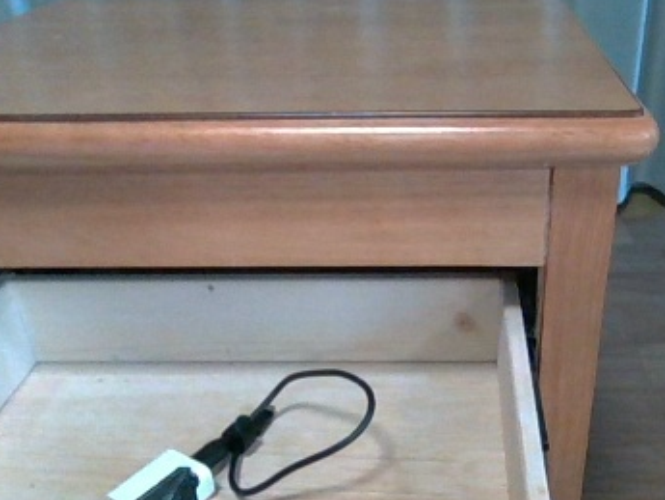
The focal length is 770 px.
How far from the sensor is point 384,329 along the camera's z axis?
51.5 centimetres

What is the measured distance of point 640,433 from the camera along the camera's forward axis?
873 mm

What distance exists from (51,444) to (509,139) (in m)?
0.335

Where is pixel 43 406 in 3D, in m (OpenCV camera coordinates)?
(-0.190, 0.104, 0.529)

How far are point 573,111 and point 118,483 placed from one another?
0.332 metres

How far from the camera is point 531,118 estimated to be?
0.394 meters

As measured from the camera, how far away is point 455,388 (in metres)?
0.499

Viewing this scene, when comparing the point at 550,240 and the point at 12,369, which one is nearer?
the point at 550,240

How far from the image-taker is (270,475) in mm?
447

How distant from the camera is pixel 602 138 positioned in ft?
1.265

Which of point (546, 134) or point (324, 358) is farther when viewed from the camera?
point (324, 358)

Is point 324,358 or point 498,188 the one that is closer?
point 498,188

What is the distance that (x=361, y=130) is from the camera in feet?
1.319

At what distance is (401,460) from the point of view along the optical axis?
0.445m

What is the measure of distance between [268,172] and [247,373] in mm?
169

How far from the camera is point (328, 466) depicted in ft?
1.469

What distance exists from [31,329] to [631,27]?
3.609 ft

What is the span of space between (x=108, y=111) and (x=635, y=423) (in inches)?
28.56

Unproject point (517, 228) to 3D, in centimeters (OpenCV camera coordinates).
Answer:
(10.4, -1.2, 42.3)

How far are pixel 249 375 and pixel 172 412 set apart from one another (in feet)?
0.185

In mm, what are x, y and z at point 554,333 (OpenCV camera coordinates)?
(134, 50, 449)
